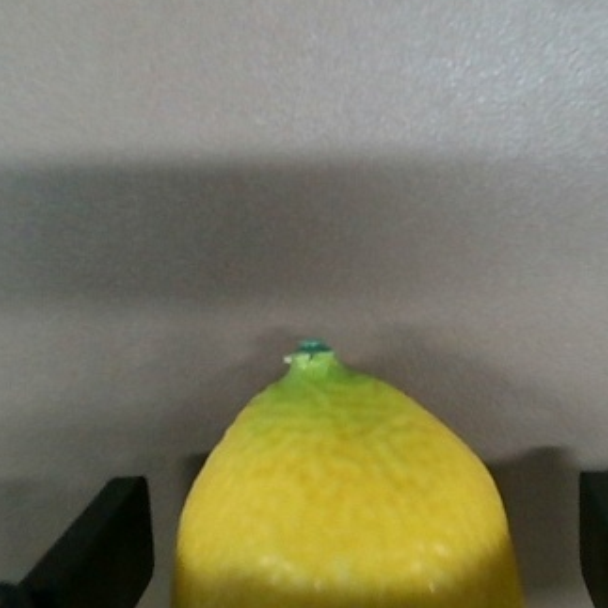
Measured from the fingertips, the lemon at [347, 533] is 2 inches away.
